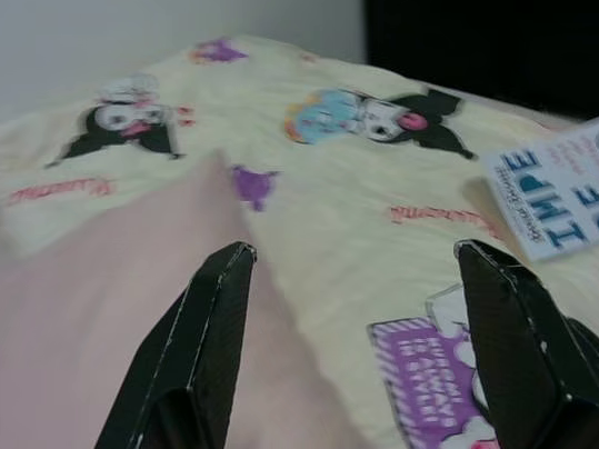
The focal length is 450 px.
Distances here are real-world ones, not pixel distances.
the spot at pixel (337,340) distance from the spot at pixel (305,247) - 13.4cm
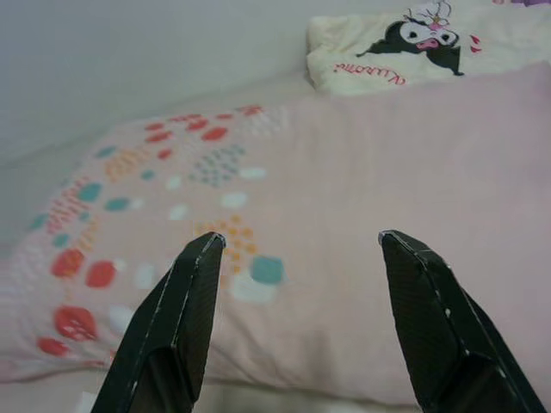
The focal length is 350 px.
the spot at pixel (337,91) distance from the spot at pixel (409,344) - 61.4cm
